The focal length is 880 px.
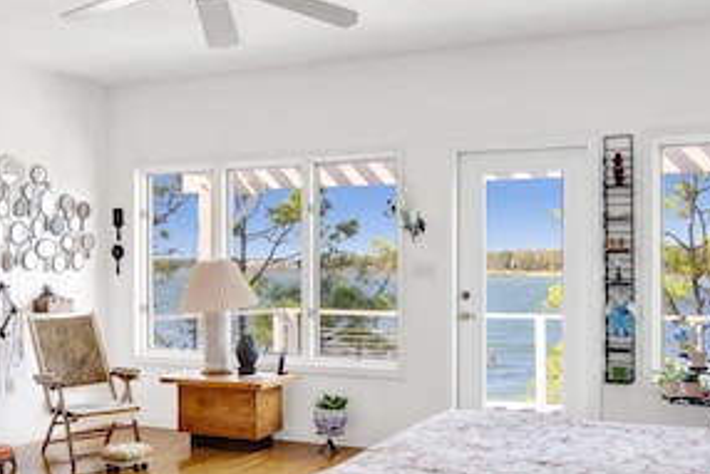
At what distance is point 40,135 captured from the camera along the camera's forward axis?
6.46 metres

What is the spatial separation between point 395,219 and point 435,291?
0.60m

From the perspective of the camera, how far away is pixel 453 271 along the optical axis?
586 centimetres

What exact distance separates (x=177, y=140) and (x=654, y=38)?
11.7ft

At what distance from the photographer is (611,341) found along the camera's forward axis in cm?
535

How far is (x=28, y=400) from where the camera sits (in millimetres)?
6199

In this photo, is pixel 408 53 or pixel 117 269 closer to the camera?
pixel 408 53

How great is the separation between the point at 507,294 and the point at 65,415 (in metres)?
2.96

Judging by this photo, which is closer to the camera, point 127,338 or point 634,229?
point 634,229

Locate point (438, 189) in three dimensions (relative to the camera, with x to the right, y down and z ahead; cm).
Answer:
(56, -31, 589)

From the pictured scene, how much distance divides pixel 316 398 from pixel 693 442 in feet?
10.7

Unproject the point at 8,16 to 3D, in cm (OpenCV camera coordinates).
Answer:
(-197, -126, 507)

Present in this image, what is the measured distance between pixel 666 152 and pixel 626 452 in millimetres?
2623

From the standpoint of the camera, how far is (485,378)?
5841mm

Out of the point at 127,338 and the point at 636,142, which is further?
the point at 127,338

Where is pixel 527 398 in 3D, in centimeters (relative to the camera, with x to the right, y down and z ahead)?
(114, 107, 572)

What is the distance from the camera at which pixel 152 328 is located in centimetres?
704

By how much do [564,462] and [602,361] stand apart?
7.74ft

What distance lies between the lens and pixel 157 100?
22.7ft

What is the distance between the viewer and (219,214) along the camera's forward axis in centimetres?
673

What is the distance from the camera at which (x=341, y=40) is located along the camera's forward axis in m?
5.65
